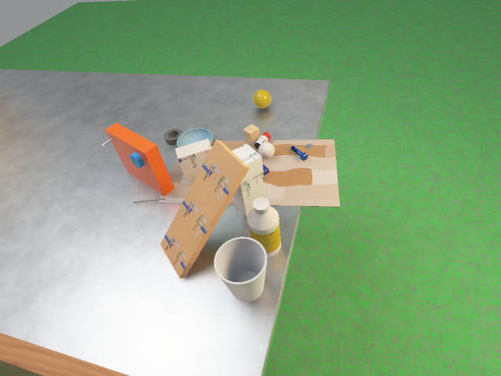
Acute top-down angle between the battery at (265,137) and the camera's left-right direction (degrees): 58 degrees
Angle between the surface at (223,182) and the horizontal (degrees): 46 degrees
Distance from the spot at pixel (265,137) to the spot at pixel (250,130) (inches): 1.9 in
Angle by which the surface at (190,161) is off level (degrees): 90 degrees
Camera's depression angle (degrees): 46 degrees
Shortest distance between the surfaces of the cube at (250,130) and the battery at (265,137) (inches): 0.4 in
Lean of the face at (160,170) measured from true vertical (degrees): 0 degrees
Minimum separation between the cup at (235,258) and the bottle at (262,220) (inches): 0.9 in
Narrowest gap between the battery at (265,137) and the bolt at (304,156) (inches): 2.7 in
